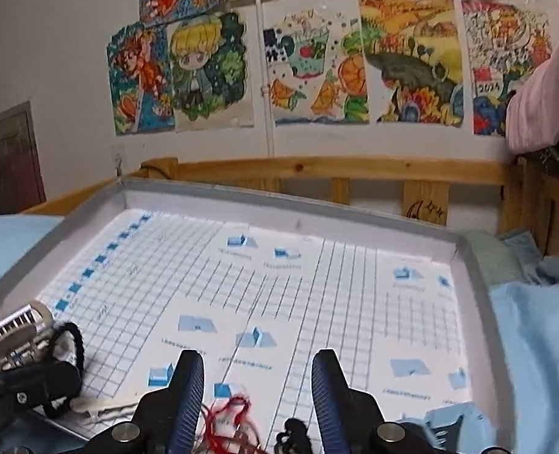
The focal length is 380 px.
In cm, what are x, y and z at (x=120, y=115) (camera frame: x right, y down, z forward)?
(-52.7, -38.9, 115.1)

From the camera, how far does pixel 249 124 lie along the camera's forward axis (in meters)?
1.04

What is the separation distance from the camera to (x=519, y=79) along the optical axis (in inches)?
31.01

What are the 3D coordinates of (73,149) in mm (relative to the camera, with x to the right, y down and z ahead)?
(-772, -313, 1254)

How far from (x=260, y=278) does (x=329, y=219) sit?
92mm

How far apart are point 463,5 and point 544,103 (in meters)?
0.39

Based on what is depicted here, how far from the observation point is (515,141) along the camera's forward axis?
71.8 cm

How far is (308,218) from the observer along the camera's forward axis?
34.7 cm

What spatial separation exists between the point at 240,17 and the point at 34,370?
1045 mm

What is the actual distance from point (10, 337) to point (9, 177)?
1679 mm

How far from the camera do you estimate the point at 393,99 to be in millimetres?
912

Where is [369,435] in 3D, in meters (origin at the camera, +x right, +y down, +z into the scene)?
(0.021, 0.047, 0.074)

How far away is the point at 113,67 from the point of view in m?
1.10

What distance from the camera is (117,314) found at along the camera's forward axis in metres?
0.25

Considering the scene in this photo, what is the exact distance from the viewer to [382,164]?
0.93m

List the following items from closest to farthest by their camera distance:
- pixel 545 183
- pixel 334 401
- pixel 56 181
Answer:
pixel 334 401, pixel 545 183, pixel 56 181

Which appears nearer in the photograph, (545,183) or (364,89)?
(545,183)

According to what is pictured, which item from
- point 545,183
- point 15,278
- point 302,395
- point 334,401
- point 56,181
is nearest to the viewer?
point 334,401

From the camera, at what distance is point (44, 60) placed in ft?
3.85

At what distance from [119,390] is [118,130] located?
3.803ft

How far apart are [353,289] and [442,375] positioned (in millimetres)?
98

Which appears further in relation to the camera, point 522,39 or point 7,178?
point 7,178

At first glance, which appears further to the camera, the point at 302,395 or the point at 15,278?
the point at 15,278
